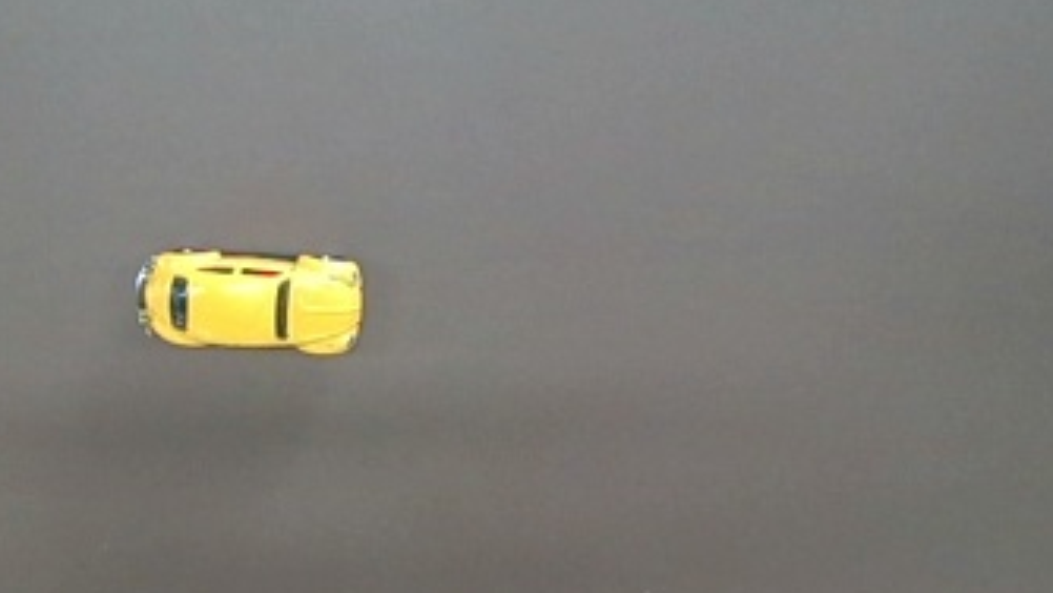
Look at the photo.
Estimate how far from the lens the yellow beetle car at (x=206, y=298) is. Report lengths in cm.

58.1 cm

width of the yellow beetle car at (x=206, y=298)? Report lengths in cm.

4.5 cm

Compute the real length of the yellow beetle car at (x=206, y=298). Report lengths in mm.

109 mm

